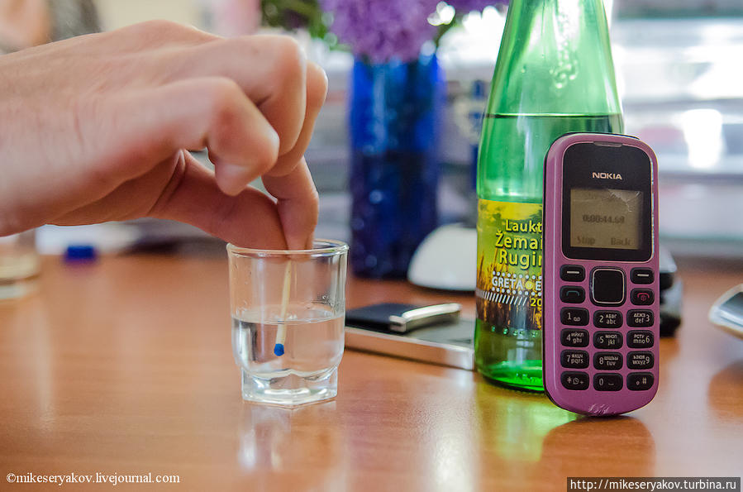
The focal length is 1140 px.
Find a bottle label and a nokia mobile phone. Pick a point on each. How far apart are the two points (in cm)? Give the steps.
Bottle label: at (510, 265), depth ≈ 47.6 cm
Nokia mobile phone: at (599, 274), depth ≈ 45.5 cm
Gap across the image ≈ 3.3 cm
Depth gap = 47.6 - 45.5 = 2.1 cm
Total distance = sqrt(gap across the image^2 + depth gap^2) = sqrt(3.3^2 + 2.1^2) = 3.9 cm
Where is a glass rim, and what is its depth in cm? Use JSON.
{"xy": [311, 251], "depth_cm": 46.0}
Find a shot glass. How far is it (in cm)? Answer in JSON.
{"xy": [288, 322], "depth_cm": 45.9}
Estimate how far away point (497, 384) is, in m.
0.492
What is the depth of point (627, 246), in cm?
46.3
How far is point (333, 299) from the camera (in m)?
0.468
